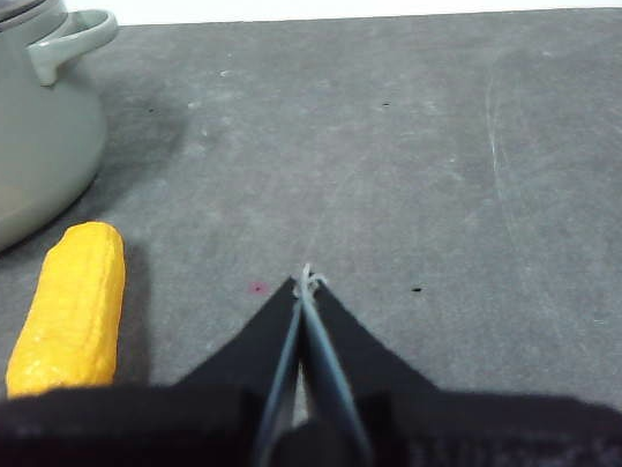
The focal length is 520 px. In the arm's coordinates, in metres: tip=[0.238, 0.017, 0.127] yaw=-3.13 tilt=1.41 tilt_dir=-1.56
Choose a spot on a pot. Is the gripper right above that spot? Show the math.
Pot: pixel (17, 115)
Spot straight below the gripper: below the image
Offset right in the image ~ -0.162 m
Offset up in the image ~ 0.181 m
Image right, in the arm's axes = (cos(yaw), sin(yaw)) = (cos(-3.13), sin(-3.13)) = (-1.000, -0.012)
Image up, in the arm's axes = (-sin(yaw), cos(yaw)) = (0.012, -1.000)
Move = offset right * image right + offset up * image up = -0.162 * (-1.000, -0.012) + 0.181 * (0.012, -1.000) = (0.164, -0.179) m
Goal = tip + move = (0.238, 0.017) + (0.164, -0.179) = (0.402, -0.162) m
Length of the move = sqrt(0.164**2 + (-0.179)**2) = 0.243 m
Lined up (within 0.02 m)? 0.243 >= 0.02, so no
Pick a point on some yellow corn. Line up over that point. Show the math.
Yellow corn: pixel (66, 345)
Spot straight below the gripper: below the image
Offset right in the image ~ -0.104 m
Offset up in the image ~ 0.064 m
Image right, in the arm's axes = (cos(yaw), sin(yaw)) = (cos(-3.13), sin(-3.13)) = (-1.000, -0.012)
Image up, in the arm's axes = (-sin(yaw), cos(yaw)) = (0.012, -1.000)
Move = offset right * image right + offset up * image up = -0.104 * (-1.000, -0.012) + 0.064 * (0.012, -1.000) = (0.105, -0.063) m
Goal = tip + move = (0.238, 0.017) + (0.105, -0.063) = (0.343, -0.046) m
Length of the move = sqrt(0.105**2 + (-0.063)**2) = 0.122 m
Lined up to begin with (within 0.02 m)? 0.122 >= 0.02, so no
